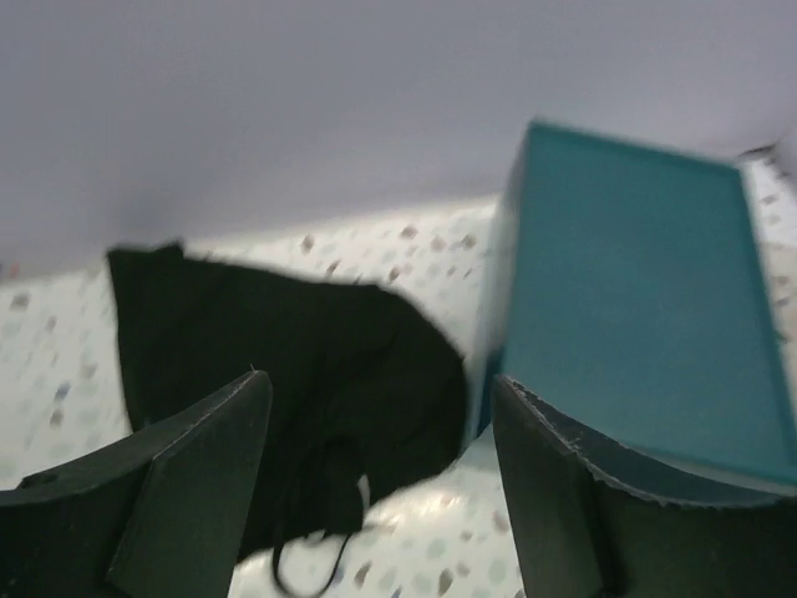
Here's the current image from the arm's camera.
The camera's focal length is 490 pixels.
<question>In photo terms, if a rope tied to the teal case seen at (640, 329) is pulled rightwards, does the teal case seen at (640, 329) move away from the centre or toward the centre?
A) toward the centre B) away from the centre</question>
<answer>B) away from the centre</answer>
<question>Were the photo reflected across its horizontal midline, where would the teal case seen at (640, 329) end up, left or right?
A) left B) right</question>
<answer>B) right</answer>
